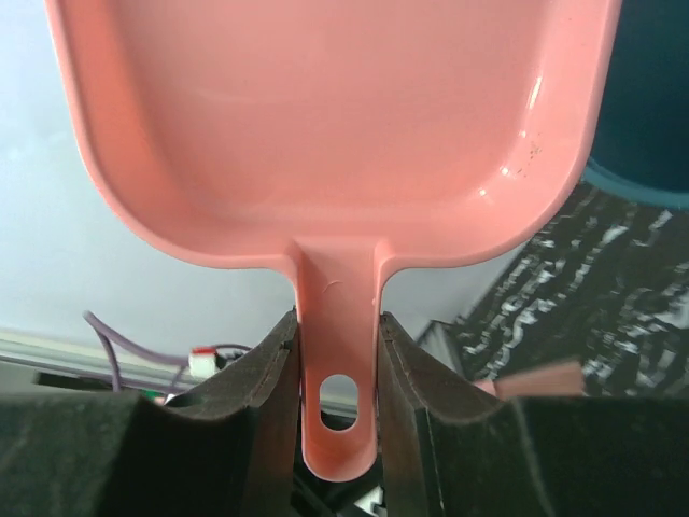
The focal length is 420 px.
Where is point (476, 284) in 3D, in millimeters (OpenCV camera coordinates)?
(231, 39, 744)

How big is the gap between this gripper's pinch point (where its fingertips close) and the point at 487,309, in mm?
579

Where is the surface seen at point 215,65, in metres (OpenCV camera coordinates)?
(-0.039, -0.060, 0.126)

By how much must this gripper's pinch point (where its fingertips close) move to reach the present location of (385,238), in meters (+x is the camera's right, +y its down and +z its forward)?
(0.014, -0.027, -0.017)

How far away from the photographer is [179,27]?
0.12 meters

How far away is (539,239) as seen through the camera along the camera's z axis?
2.000 feet

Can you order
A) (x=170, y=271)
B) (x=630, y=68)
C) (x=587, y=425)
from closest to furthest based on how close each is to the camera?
(x=587, y=425) → (x=630, y=68) → (x=170, y=271)

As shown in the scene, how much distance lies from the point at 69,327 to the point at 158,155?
2.600 ft

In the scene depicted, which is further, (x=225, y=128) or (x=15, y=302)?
(x=15, y=302)

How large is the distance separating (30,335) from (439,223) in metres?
0.91

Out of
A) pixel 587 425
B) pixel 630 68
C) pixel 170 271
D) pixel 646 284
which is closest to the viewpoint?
pixel 587 425

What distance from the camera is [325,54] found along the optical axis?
0.13m

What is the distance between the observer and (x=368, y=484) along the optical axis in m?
0.35

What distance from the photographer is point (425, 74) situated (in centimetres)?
13.1

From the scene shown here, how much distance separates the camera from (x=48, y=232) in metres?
0.64

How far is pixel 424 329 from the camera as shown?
828 mm

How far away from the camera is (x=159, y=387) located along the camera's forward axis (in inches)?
31.76

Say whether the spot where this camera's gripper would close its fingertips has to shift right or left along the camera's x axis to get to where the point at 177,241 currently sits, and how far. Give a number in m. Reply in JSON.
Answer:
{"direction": "left", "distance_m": 0.047}

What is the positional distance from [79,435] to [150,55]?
0.417ft

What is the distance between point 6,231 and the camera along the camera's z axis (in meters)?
0.64

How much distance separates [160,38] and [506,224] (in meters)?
0.12

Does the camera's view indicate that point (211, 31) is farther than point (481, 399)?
Yes

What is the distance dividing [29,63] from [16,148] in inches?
4.83

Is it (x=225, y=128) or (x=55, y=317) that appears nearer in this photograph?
(x=225, y=128)

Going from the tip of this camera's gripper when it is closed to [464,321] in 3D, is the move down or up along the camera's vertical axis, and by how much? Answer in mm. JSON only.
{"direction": "down", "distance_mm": 81}

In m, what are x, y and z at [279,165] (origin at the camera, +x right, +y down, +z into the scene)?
(-0.022, -0.032, 0.139)

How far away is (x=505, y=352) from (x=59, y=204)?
687 mm
